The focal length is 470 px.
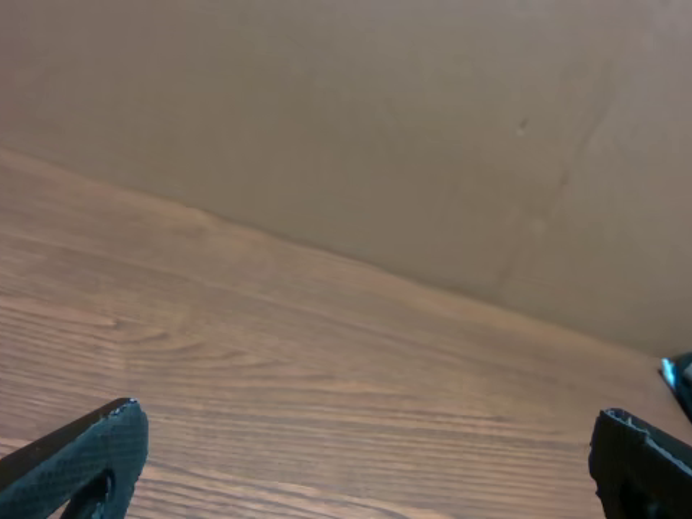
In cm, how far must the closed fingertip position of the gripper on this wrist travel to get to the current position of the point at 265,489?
23.7

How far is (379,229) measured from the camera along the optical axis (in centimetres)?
64.4

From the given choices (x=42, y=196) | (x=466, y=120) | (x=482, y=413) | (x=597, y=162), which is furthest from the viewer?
(x=597, y=162)

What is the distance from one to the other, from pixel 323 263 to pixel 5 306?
1.114 ft

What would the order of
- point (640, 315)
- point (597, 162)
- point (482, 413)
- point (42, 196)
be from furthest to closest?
point (640, 315)
point (597, 162)
point (42, 196)
point (482, 413)

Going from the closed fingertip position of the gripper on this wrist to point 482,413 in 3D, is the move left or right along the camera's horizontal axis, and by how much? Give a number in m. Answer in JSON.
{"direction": "right", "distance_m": 0.129}

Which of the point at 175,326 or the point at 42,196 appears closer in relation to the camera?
the point at 175,326

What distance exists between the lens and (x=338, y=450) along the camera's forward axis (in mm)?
346

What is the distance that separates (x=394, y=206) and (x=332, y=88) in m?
0.171

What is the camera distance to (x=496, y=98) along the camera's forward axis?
573 mm

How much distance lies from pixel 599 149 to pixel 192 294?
547 millimetres

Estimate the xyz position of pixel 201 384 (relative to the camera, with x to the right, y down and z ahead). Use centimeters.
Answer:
(-10.8, 9.3, 35.6)

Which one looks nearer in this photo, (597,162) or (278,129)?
(278,129)

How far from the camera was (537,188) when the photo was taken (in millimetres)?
635

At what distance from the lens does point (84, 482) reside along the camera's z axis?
0.257 ft

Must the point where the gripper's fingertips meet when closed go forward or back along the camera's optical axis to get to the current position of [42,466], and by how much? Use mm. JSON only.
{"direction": "back", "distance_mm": 26}

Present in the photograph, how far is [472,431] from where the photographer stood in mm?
420

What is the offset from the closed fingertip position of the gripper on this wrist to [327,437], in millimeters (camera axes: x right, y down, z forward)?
(-18, 100, 259)

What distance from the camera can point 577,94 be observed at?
1.899ft

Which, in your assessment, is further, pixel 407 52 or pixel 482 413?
pixel 407 52

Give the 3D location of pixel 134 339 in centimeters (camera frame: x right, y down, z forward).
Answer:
(-16.2, 6.2, 37.0)

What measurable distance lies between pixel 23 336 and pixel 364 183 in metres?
0.402

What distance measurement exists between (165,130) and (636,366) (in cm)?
75.5

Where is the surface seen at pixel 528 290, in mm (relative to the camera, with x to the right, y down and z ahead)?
(285, 48, 713)

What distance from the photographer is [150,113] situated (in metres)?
0.555

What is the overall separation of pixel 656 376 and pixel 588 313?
0.135 metres

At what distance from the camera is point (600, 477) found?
0.295 feet
